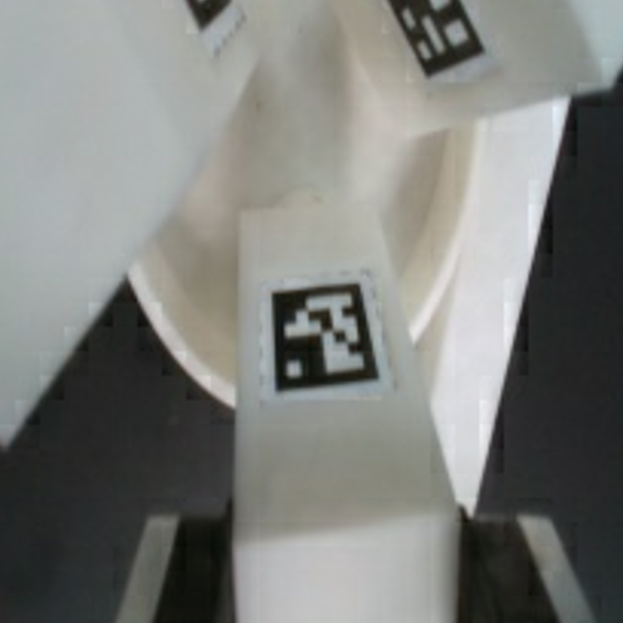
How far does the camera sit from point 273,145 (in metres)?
0.14

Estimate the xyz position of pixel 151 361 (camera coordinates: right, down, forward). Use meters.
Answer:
(-0.053, 0.009, 0.161)

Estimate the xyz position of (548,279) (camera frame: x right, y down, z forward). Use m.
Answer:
(0.084, -0.006, 0.172)

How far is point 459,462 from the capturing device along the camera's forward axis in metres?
0.14

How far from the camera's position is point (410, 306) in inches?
5.44

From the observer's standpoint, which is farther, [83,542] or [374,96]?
[83,542]

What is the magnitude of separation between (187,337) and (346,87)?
0.200ft

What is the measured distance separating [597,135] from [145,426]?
0.16 m

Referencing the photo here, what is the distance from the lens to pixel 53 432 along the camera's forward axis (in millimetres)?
161

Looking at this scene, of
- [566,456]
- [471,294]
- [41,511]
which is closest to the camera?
[471,294]

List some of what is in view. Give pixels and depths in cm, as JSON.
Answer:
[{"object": "round seat", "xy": [306, 120], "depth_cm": 14.2}]

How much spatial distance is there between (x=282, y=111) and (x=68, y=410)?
90 mm

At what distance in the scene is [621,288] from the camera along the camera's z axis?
17.6cm

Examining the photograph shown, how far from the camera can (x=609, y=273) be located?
0.17 meters

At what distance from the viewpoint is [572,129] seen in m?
0.16

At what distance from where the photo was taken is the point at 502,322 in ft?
0.46

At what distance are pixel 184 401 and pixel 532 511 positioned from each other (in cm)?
13.5

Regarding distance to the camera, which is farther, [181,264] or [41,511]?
[41,511]
